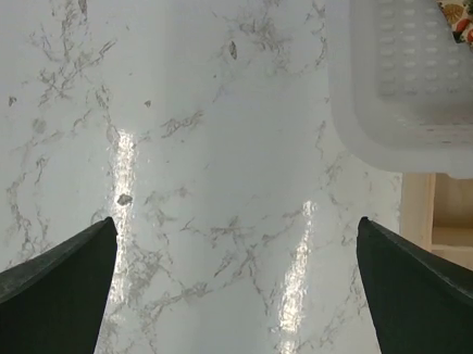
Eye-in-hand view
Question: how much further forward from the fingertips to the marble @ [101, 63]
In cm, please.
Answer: 21.2 centimetres ahead.

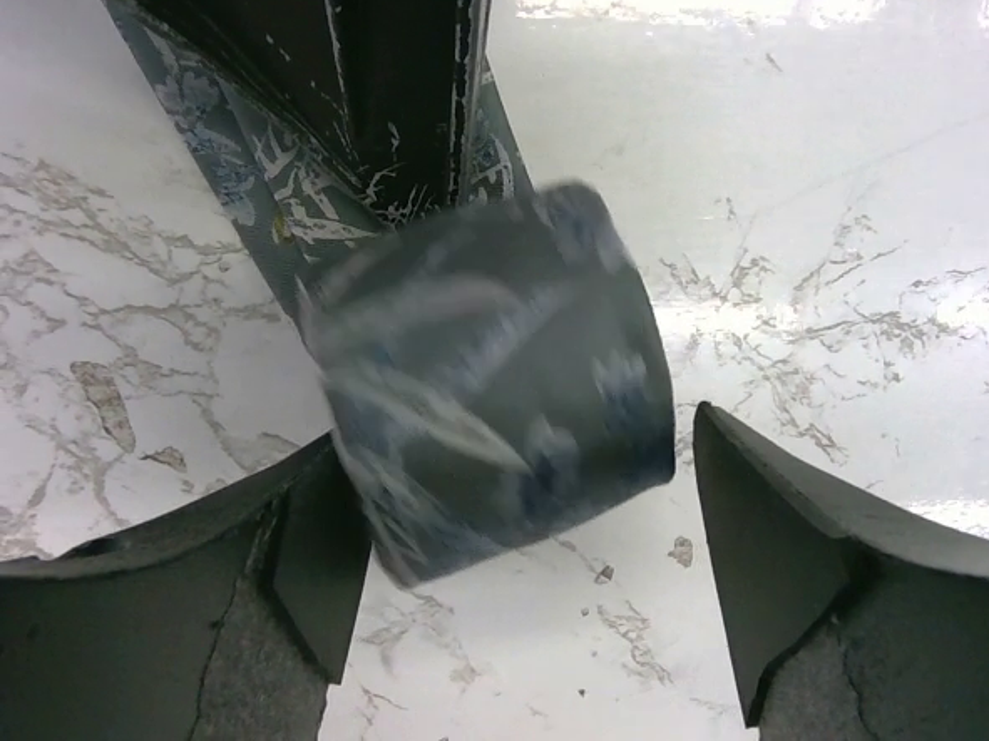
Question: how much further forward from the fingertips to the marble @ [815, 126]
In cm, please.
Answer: 7.3 centimetres ahead.

